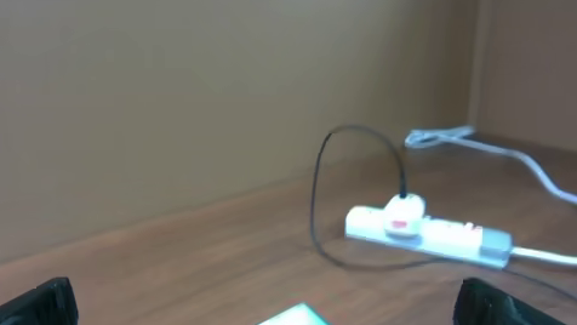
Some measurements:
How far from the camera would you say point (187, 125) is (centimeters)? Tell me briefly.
About 65.5 cm from the camera.
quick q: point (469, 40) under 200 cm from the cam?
Yes
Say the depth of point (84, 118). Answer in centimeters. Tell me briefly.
56.2 cm from the camera.
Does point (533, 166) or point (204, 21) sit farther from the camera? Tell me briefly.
Point (533, 166) is farther.
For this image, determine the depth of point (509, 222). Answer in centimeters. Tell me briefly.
59.5 cm, roughly.
